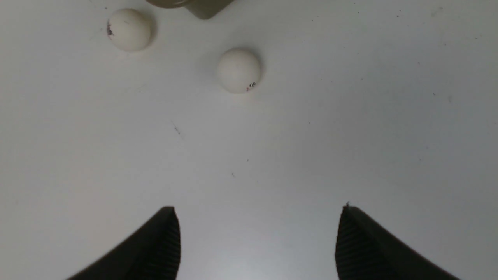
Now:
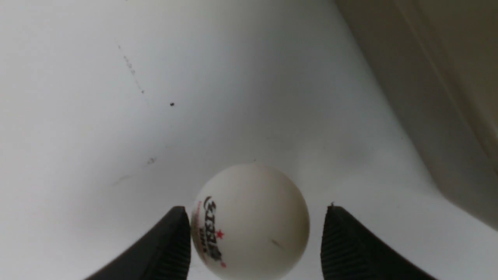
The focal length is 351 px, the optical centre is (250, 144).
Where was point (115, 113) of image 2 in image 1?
[79, 12]
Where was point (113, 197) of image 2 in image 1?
[82, 41]
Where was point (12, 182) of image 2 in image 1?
[46, 44]
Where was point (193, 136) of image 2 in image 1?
[108, 13]
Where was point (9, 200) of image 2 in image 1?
[46, 51]
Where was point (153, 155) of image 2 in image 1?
[94, 23]
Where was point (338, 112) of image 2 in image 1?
out of view
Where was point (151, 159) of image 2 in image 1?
[94, 25]
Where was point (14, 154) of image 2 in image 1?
[46, 35]
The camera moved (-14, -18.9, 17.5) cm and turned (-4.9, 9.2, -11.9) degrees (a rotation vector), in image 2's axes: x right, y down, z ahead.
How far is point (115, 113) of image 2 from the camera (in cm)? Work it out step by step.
Match in image 1: (79, 12)
Lens distortion: small
Corrected for the turn = (79, 12) rotated by (4.9, -9.2, 11.9) degrees = (34, -82)
Parallax in y = -82 - 113 = -195 px
Pixels from centre = -82 - 144 = -226 px
Depth = (focal length * move down - pixels from centre * move ahead) / parallax = (351 * (-18.9) - (-226) * 17.5) / (-195) = (-6633.9 - (-3955)) / (-195) = -2678.9 / (-195) = 13.7 cm
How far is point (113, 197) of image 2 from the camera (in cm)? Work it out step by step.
Match in image 1: (82, 41)
Lens distortion: small
Corrected for the turn = (82, 41) rotated by (4.9, -9.2, 11.9) degrees = (32, -47)
Parallax in y = -47 - 197 = -244 px
Pixels from centre = -47 - 144 = -191 px
Depth = (focal length * move down - pixels from centre * move ahead) / parallax = (351 * (-18.9) - (-191) * 17.5) / (-244) = (-6633.9 - (-3342.5)) / (-244) = -3291.4 / (-244) = 13.5 cm
